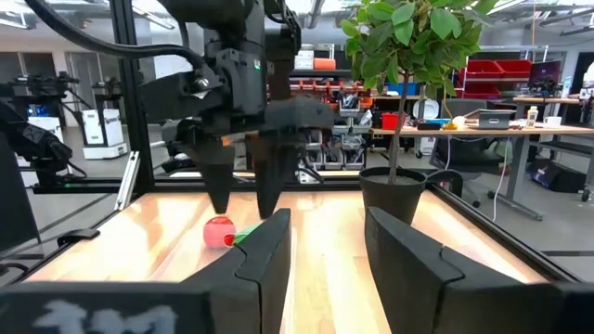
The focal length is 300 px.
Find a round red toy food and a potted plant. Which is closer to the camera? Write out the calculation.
Round red toy food: pixel (219, 227), depth ≈ 47.7 cm
Potted plant: pixel (413, 36), depth ≈ 39.2 cm
Compare the depths: 39.2 < 47.7
Closer: potted plant
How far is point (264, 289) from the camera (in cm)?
6.1
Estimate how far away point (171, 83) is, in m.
0.21
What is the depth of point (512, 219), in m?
2.48
